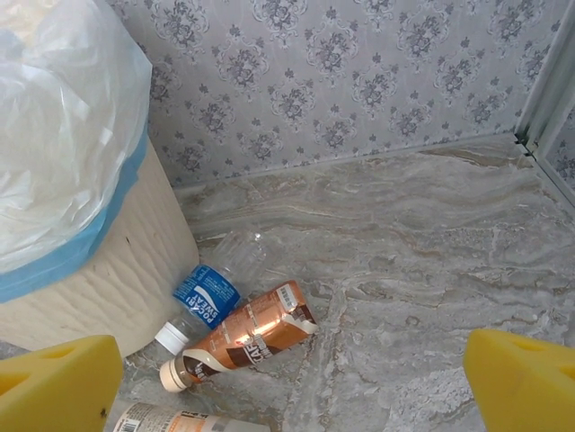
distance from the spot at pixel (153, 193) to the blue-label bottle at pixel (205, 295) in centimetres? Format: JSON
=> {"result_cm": 11.6}
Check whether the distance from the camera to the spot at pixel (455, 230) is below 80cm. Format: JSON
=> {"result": true}
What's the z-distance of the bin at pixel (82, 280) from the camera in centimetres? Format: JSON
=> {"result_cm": 27.1}
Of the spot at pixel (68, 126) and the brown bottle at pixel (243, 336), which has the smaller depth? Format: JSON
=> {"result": "spot at pixel (68, 126)"}
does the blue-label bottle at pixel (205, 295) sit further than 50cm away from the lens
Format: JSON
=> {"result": false}
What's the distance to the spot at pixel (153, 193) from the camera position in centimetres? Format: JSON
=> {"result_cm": 33.4}
